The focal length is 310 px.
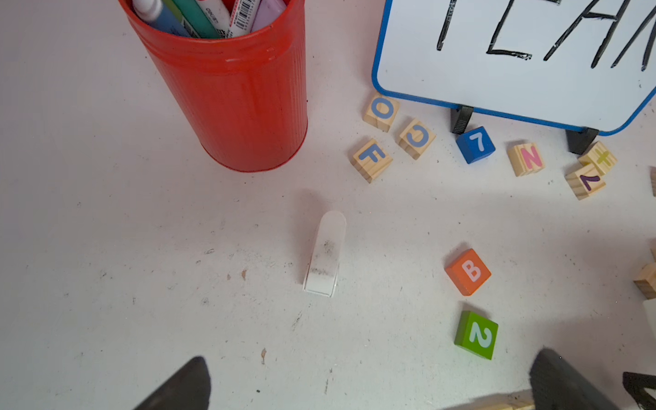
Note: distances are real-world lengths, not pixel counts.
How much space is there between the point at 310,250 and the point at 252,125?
11.5cm

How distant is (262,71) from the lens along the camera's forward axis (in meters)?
0.182

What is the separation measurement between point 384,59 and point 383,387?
0.919 ft

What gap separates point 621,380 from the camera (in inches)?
10.61

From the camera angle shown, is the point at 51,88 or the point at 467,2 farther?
the point at 51,88

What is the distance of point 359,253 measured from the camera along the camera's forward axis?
28.7cm

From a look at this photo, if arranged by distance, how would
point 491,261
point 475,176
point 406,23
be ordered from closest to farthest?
point 406,23 < point 491,261 < point 475,176

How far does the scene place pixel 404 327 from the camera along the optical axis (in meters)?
0.272

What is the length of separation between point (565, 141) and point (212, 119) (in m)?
0.387

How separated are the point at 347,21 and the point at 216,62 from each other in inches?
10.04

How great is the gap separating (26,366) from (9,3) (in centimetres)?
32.0

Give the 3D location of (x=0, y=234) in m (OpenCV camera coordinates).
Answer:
(-0.257, 0.022, 0.271)

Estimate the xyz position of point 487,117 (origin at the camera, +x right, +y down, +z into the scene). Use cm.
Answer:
(18.7, -9.6, 34.4)

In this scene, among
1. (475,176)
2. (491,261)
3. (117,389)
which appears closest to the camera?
(117,389)

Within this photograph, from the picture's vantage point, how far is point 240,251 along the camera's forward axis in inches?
11.02

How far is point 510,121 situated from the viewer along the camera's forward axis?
1.134 feet

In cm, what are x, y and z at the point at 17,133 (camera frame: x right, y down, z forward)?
(-26.8, -5.8, 29.5)

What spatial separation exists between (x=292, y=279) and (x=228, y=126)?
130mm

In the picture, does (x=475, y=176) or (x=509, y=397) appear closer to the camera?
(x=509, y=397)

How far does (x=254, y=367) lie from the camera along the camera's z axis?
10.06 inches

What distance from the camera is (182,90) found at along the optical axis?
19.6 centimetres

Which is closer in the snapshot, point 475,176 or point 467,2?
point 467,2

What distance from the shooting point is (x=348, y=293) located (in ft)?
0.909
